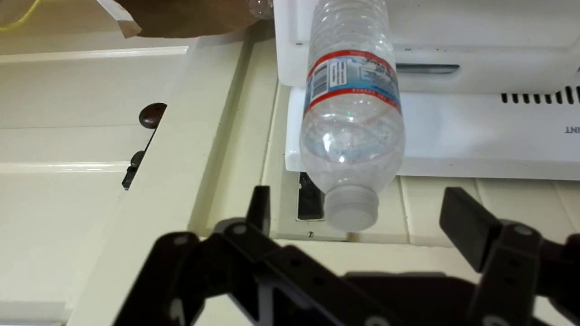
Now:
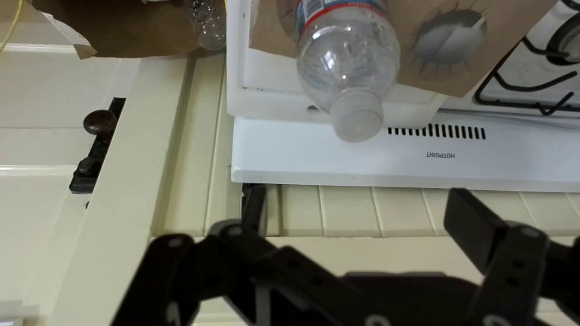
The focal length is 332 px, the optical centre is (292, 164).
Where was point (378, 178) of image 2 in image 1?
[488, 164]
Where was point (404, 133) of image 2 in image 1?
[527, 100]
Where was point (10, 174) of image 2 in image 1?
[72, 170]
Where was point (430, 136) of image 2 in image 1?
[570, 103]
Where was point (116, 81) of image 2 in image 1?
[177, 78]
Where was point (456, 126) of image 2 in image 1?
out of view
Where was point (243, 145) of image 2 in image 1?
[300, 122]
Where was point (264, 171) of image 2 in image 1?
hidden
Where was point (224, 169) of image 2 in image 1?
[280, 158]
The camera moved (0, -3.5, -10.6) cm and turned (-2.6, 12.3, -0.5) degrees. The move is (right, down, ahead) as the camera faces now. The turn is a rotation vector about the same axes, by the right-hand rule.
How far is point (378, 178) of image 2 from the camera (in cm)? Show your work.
Same point in image 1: (488, 164)
Lens distortion: small
Without the rotation = (488, 164) rotated by (2.6, -12.3, 0.5) degrees = (402, 151)
Disparity in y = 151 - 178 = -27 px
Pixels from centre = 151 - 164 = -13 px
Depth = (focal length * move down - pixels from centre * move ahead) / disparity = (332 * (-3.5) - (-13) * (-10.6)) / (-27) = (-1162 - 137.8) / (-27) = -1299.8 / (-27) = 48.1 cm
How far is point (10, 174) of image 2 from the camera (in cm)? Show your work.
Same point in image 1: (72, 170)
Lens distortion: small
Without the rotation = (72, 170) rotated by (2.6, -12.3, 0.5) degrees = (-50, 152)
Disparity in x = -50 - 10 = -60 px
Pixels from centre = -50 - 292 = -342 px
Depth = (focal length * move right - pixels from centre * move ahead) / disparity = (332 * 0 - (-342) * (-10.6)) / (-60) = (0 - 3625.2) / (-60) = -3625.2 / (-60) = 60.4 cm
